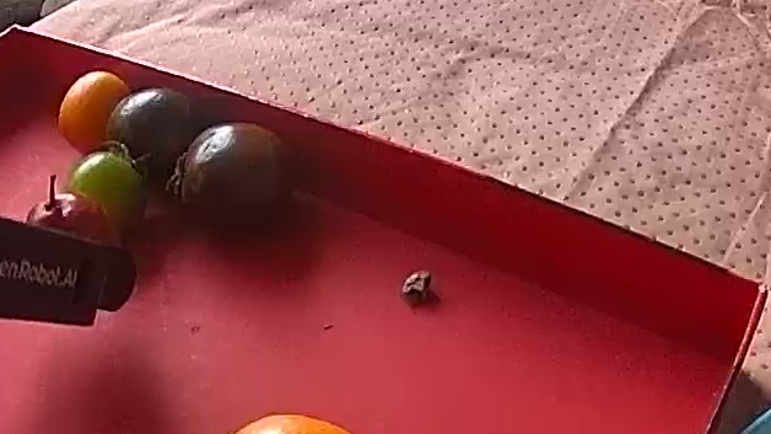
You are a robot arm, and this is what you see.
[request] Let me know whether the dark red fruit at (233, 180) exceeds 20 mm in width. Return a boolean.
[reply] True
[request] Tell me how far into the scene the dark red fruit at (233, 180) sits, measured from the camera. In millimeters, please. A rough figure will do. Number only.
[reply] 307
